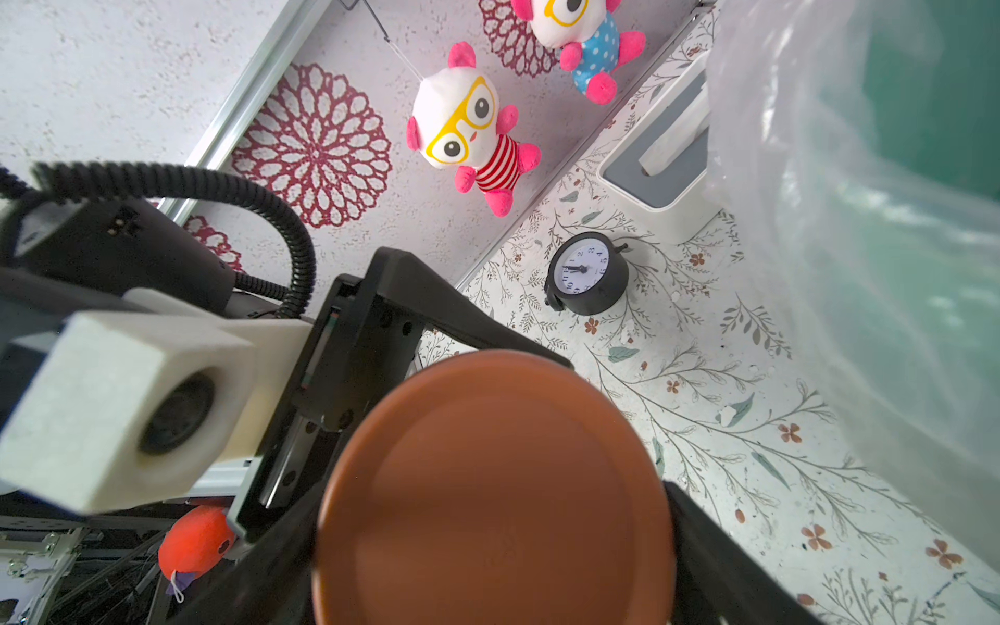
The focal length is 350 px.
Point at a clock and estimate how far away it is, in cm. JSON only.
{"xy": [588, 267], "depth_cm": 40.6}
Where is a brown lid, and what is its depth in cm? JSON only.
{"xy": [495, 513], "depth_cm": 7.8}
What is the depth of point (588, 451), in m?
0.081
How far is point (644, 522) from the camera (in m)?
0.079
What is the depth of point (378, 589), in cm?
7.5
